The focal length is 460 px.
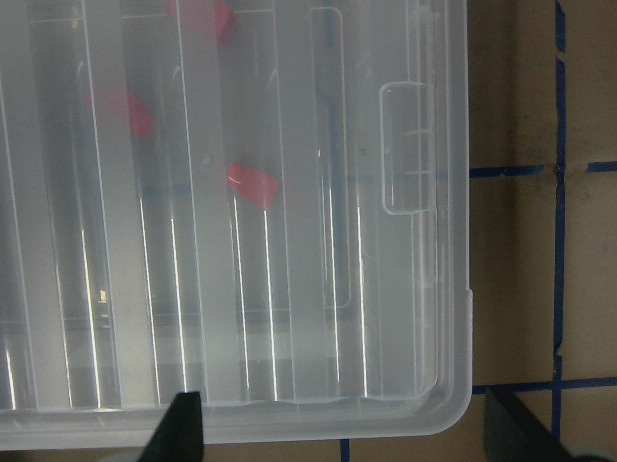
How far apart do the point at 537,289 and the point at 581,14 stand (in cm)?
28.9

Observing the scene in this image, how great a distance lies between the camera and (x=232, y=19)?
1.299 feet

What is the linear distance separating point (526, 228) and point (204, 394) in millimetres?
365

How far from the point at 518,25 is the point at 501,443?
18.13 inches

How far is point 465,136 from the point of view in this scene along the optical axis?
0.300 metres

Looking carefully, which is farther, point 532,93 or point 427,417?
point 532,93

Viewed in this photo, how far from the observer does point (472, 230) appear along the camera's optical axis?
0.493m

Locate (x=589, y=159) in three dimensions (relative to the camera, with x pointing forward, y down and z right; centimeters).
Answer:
(48.5, -7.6, 29.7)

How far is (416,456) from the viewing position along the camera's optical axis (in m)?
0.522

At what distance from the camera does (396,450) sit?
52.0 cm

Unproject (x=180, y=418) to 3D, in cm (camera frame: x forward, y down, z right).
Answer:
(12.7, 5.1, -3.5)

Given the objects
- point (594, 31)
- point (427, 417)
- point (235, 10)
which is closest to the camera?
point (427, 417)

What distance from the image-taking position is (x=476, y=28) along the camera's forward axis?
0.469 meters

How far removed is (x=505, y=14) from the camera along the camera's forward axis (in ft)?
1.534

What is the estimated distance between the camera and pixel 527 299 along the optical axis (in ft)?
1.647

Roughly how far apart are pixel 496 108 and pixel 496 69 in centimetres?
3.9

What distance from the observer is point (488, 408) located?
0.468 feet

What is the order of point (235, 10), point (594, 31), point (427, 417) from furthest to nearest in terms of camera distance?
point (594, 31) > point (235, 10) > point (427, 417)

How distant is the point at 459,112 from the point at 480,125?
0.204 m

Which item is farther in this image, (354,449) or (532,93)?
(354,449)

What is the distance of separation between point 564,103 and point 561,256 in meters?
0.162

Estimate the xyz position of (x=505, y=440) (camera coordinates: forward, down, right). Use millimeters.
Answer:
(130, 59, 56)

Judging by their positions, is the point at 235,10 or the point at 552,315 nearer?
the point at 235,10
